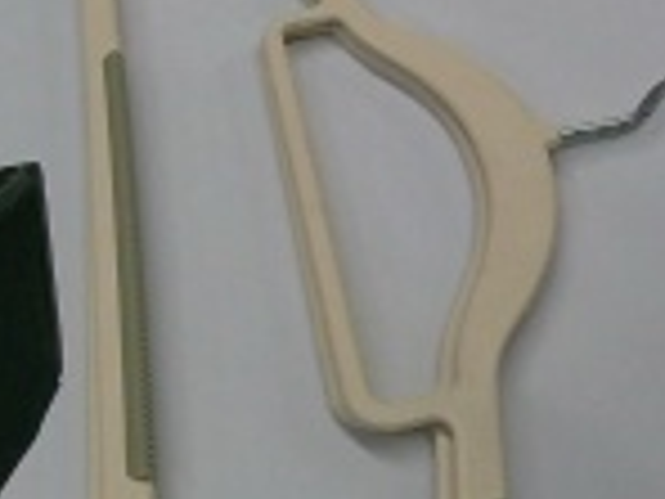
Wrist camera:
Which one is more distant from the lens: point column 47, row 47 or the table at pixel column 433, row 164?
Point column 47, row 47.
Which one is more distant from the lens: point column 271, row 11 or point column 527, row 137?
Point column 271, row 11.
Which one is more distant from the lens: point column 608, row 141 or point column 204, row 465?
Point column 608, row 141.
